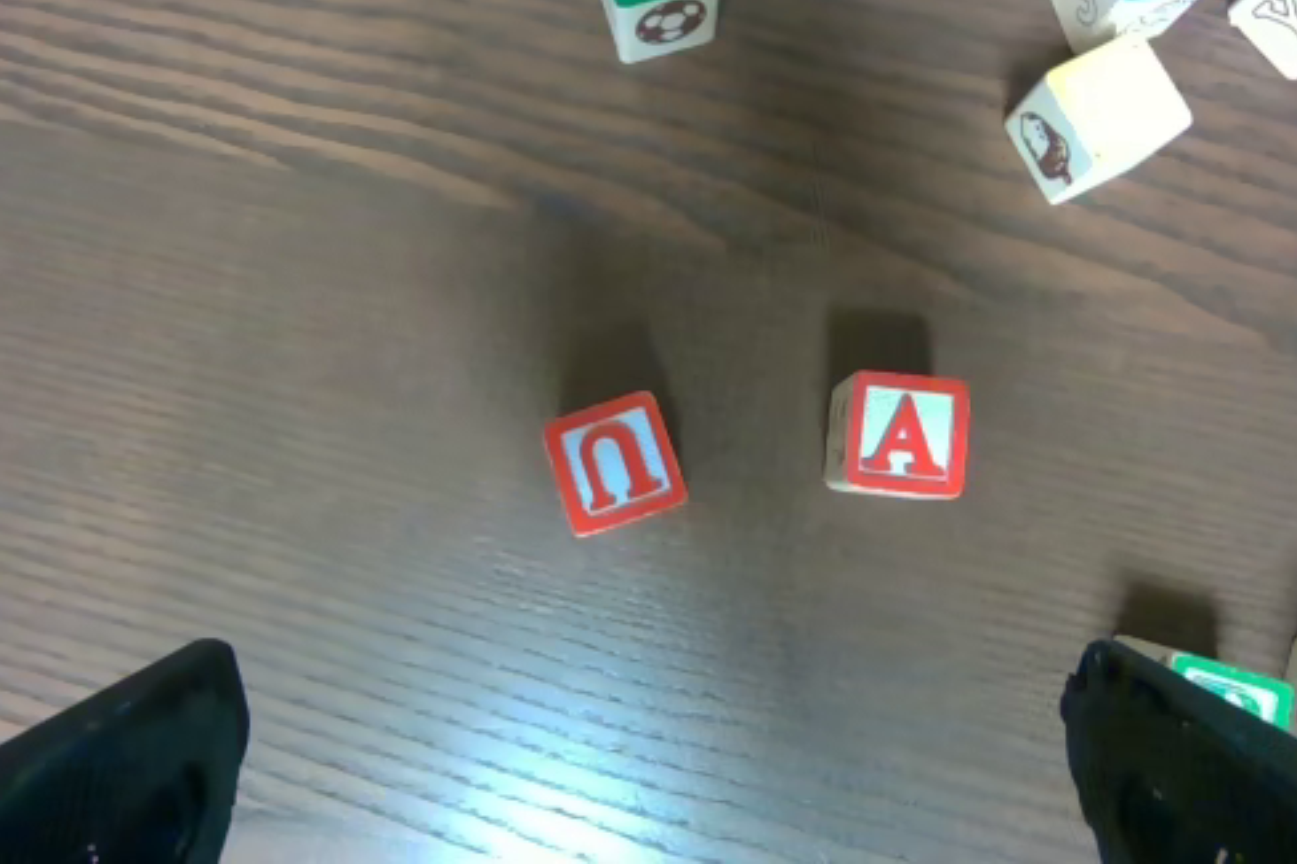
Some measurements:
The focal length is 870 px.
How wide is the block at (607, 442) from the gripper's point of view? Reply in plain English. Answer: The block at (607, 442) measures 3.1 cm across.
